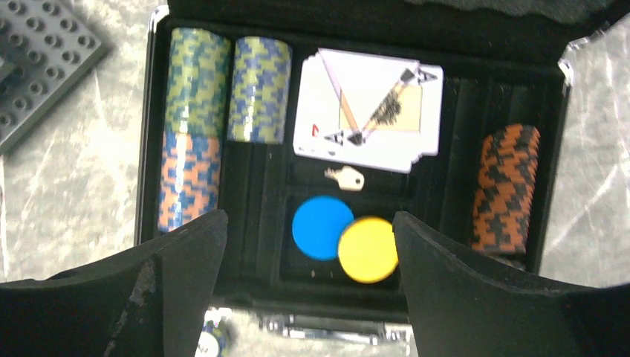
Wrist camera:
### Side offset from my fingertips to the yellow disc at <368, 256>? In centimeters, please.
Roughly 4.3 cm to the right for the yellow disc at <368, 256>.

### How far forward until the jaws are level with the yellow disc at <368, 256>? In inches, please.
The yellow disc at <368, 256>: 1.2 in.

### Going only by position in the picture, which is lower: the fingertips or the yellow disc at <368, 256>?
The yellow disc at <368, 256> is lower in the picture.

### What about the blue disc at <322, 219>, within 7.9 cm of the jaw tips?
No

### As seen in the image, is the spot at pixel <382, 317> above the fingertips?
No.

